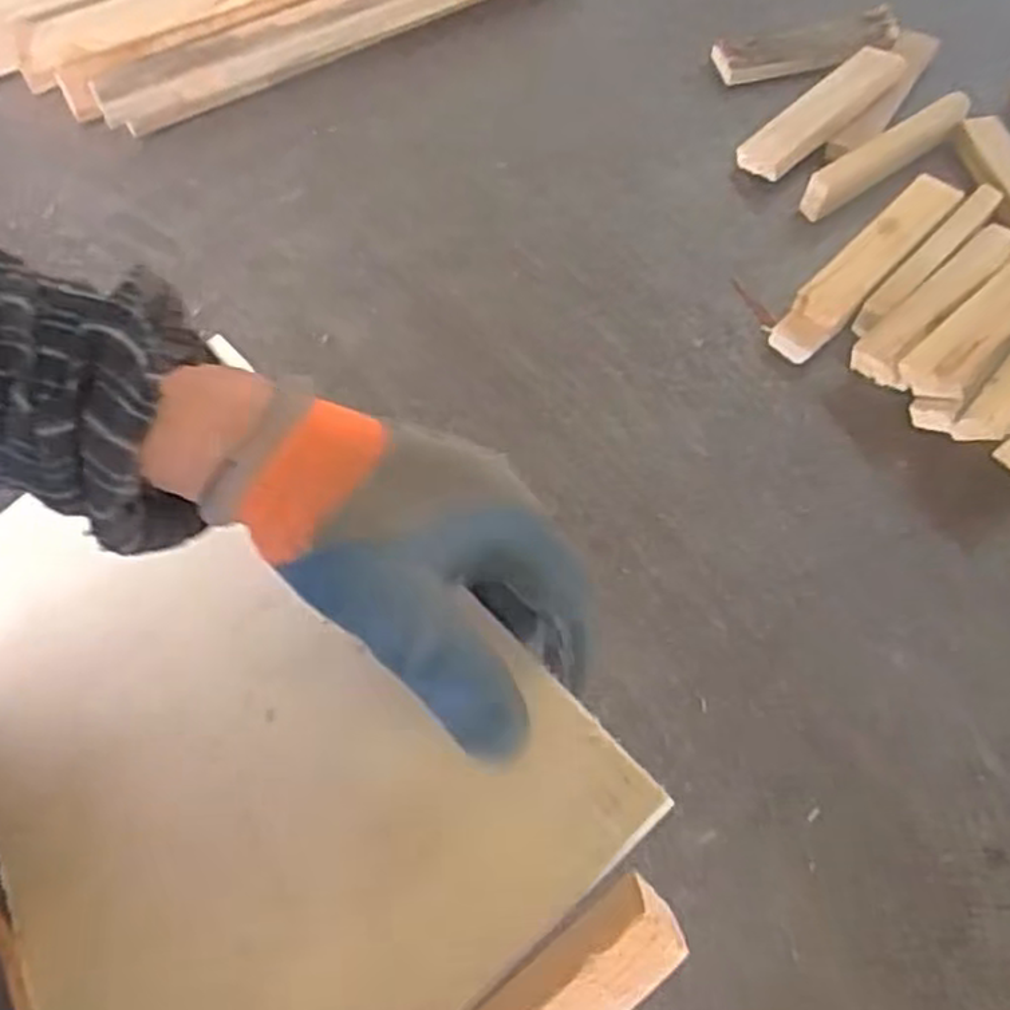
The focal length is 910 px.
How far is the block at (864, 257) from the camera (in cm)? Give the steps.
Endpoints: (942, 181), (779, 355)
True size ≈ 17.3 cm
Size in the image = √((942 - 779)² + (355 - 181)²) = 238 px
Depth = focal length · true size / size in the image = 910 · 17.3 / 238 = 66.1 cm
